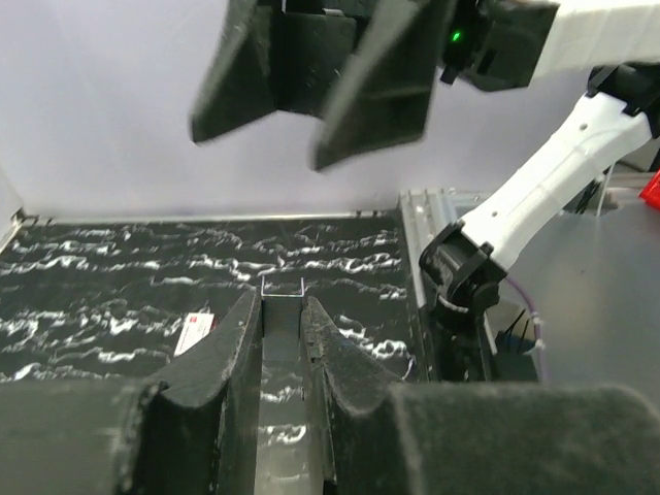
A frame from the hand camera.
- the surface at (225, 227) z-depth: 30.6 inches.
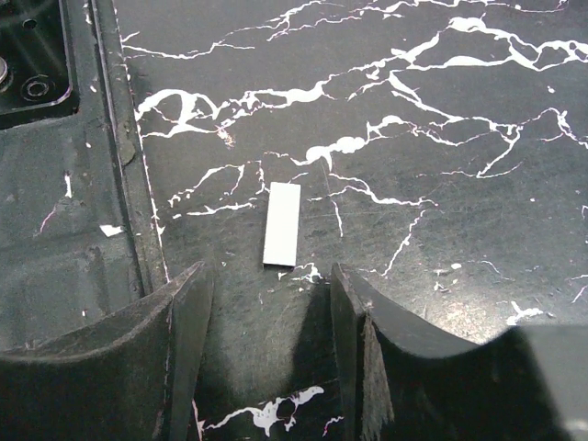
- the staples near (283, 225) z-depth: 6.2 inches.
